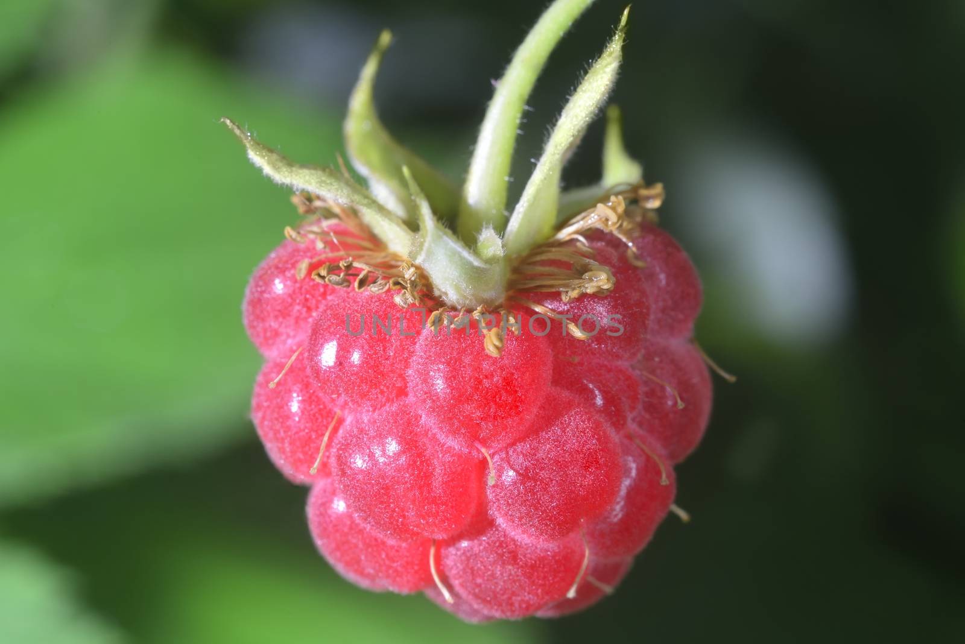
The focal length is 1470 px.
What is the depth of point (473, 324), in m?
0.06
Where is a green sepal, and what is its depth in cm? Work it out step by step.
Position in the image: (561, 148)
Endpoints: (511, 255), (628, 6)
Apparent span = sqrt((628 - 511)^2 + (255 - 6)^2) = 275 px
Physical span: about 1.0 cm
Depth = focal length * physical span / apparent span = 1470 * 1.0 / 275 = 5.3 cm
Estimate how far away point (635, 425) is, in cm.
5.9
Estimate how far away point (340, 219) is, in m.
0.06
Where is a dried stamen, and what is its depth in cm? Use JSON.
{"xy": [555, 316], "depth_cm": 5.6}
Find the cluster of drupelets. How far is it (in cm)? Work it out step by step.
Position in the image: (480, 419)
Endpoints: (256, 396), (704, 427)
Apparent span = sqrt((704 - 256)^2 + (427 - 396)^2) = 449 px
Physical span: about 1.7 cm
Depth = focal length * physical span / apparent span = 1470 * 1.7 / 449 = 5.6 cm
